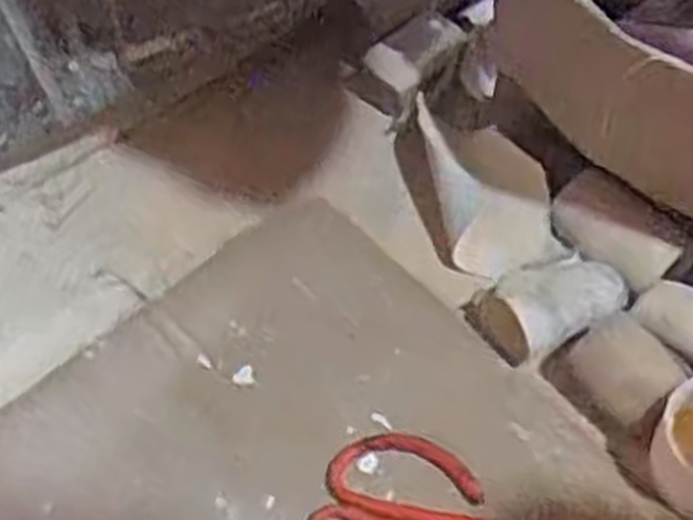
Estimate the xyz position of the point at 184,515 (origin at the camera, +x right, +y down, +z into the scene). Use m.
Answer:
(-0.088, 0.139, 0.555)

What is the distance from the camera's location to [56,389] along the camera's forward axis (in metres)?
0.591

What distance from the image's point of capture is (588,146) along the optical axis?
0.599 m

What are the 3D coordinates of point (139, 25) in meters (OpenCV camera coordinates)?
(-0.122, -0.139, 0.600)

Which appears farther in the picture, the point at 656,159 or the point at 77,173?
the point at 77,173

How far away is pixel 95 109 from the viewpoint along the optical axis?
2.047ft

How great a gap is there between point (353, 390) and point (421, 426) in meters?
0.045

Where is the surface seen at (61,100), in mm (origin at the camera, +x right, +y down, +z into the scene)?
(-169, -95, 603)

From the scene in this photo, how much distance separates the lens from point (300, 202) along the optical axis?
672 millimetres

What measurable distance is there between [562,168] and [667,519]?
0.716 ft

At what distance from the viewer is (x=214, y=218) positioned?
0.662 meters

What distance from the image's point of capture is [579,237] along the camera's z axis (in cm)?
62.5

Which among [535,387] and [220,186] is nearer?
[535,387]

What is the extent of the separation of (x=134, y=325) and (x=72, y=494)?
0.349 feet

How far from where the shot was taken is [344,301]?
0.627m

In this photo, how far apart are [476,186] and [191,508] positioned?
26.6 centimetres

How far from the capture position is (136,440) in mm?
577

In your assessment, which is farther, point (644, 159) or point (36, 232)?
point (36, 232)

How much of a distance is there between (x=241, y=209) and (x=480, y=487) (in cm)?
24.1

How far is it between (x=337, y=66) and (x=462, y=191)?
0.123 m

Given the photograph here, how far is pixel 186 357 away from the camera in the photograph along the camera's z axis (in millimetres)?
604
